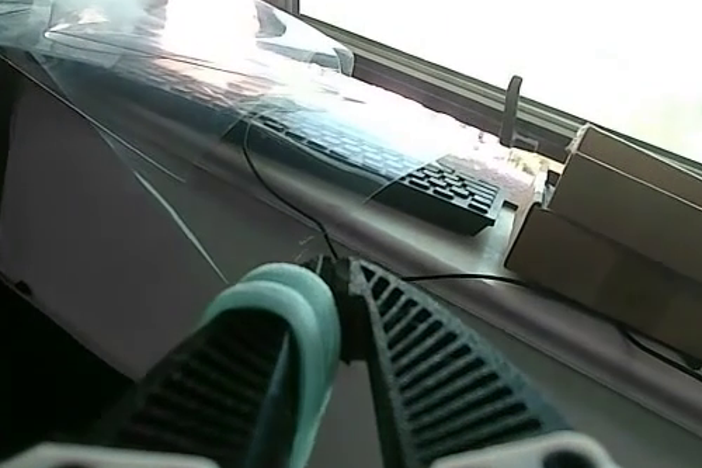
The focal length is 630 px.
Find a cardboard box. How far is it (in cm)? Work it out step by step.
Position in the image: (556, 255)
Edges: (641, 331), (669, 269)
Span in pixels = sqrt((669 - 641)^2 + (331 - 269)^2) = 68 px
True span ≈ 5.4 cm
Depth = focal length * true span / span in pixels = 630 * 5.4 / 68 = 50.0 cm
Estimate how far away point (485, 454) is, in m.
0.080
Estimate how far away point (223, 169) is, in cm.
61.4
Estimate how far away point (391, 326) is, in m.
0.112
